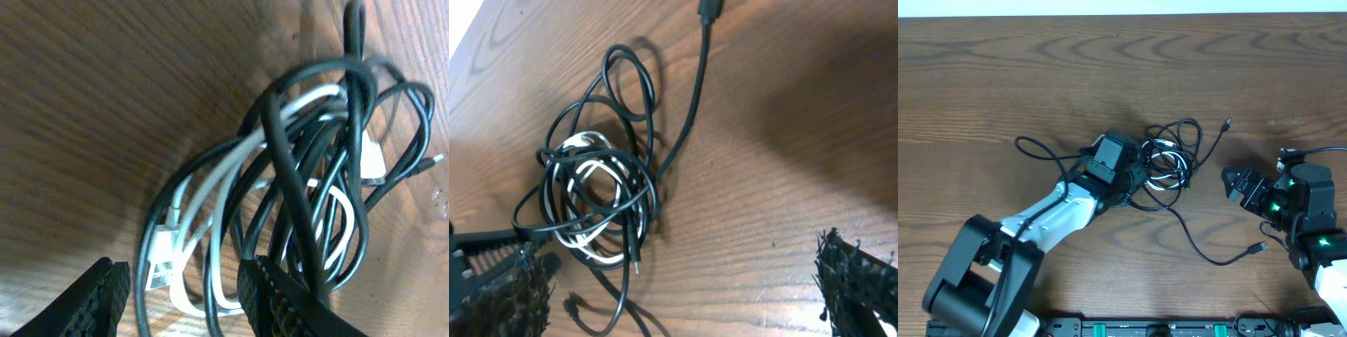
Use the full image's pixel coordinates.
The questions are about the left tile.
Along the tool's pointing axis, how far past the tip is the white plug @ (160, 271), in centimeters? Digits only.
1.9

